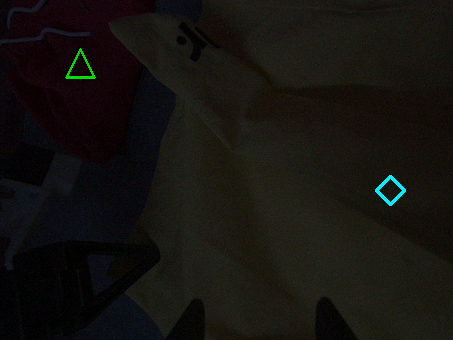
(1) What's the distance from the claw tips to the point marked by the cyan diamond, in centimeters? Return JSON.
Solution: {"result_cm": 8.7}
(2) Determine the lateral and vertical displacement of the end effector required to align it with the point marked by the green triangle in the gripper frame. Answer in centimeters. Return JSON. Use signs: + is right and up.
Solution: {"right_cm": -19.8, "up_cm": 5.5}
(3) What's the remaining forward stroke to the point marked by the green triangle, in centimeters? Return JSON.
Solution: {"result_cm": 25.4}
